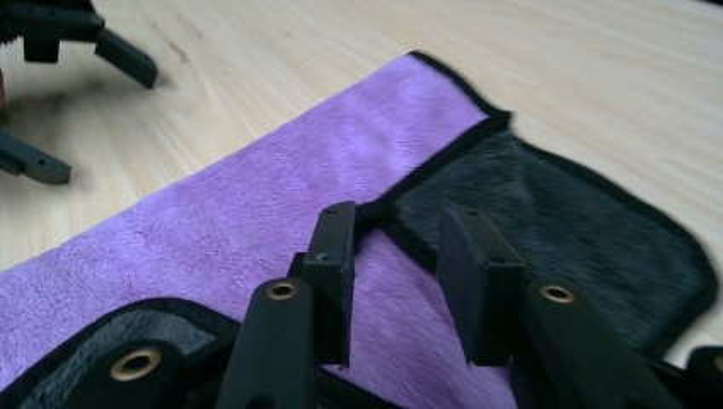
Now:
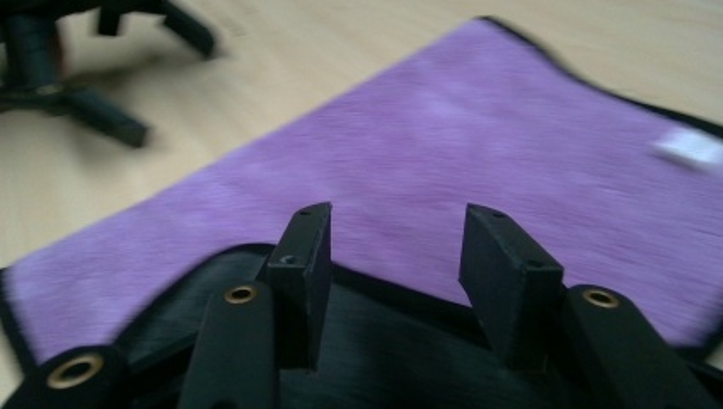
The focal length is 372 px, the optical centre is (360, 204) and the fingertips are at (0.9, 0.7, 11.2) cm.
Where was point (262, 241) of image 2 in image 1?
[171, 295]
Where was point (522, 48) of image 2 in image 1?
[447, 84]
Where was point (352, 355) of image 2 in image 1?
out of view
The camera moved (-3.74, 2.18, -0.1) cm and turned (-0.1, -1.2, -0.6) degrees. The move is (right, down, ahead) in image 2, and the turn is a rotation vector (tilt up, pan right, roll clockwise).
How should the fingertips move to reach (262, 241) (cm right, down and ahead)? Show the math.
Match in image 1: (171, 295)
Lens distortion: small
Without the rotation = (171, 295) rotated by (0.1, 1.2, 0.6) degrees = (180, 291)
Disparity in x = 180 - 262 = -82 px
Pixels from centre = 180 - 360 = -180 px
Depth = (focal length * move right - pixels from centre * move ahead) / disparity = (372 * (-3.74) - (-180) * (-0.1)) / (-82) = (-1391.28 - 18) / (-82) = -1409.28 / (-82) = 17.2 cm
Right of the camera = (x - centre x) * depth / focal length = (262 - 360) * 17.2 / 372 = -4.5 cm
Down from the camera = (y - centre y) * depth / focal length = (241 - 204) * 17.2 / 372 = 1.7 cm
Offset = (right, down, depth) - fingertips = (-4.5, 1.7, 17.2) - (0.9, 0.7, 11.2) = (-5.4, 1.0, 6.0) cm
Between the fingers? no
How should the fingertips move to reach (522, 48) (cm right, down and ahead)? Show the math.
Match in image 1: (447, 84)
Lens distortion: small
Without the rotation = (447, 84) rotated by (0.1, 1.2, 0.6) degrees = (457, 84)
Disparity in x = 457 - 522 = -65 px
Pixels from centre = 457 - 360 = 97 px
Depth = (focal length * move right - pixels from centre * move ahead) / disparity = (372 * (-3.74) - 97 * (-0.1)) / (-65) = (-1391.28 - (-9.7)) / (-65) = -1381.58 / (-65) = 21.3 cm
Right of the camera = (x - centre x) * depth / focal length = (522 - 360) * 21.3 / 372 = 9.3 cm
Down from the camera = (y - centre y) * depth / focal length = (48 - 204) * 21.3 / 372 = -8.9 cm
Offset = (right, down, depth) - fingertips = (9.3, -8.9, 21.3) - (0.9, 0.7, 11.2) = (8.4, -9.6, 10.1) cm
Between the fingers? no
